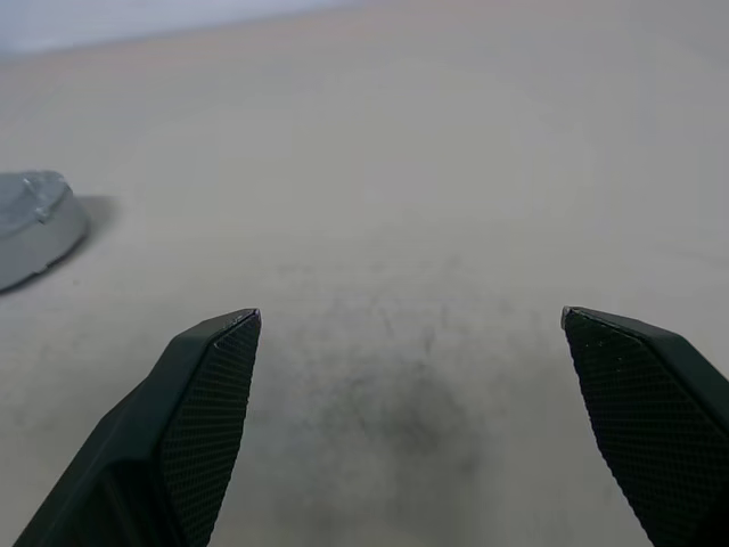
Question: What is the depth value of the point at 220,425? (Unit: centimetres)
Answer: Approximately 7.7 centimetres.

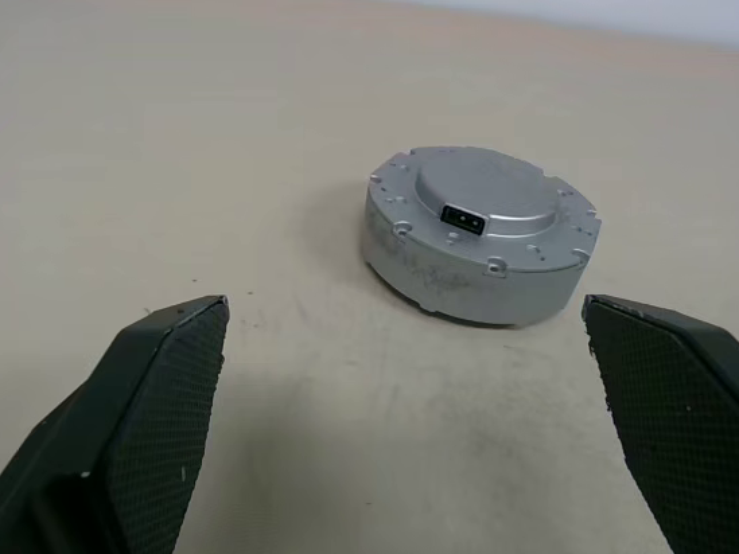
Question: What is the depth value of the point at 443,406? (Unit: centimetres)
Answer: Approximately 15.6 centimetres.

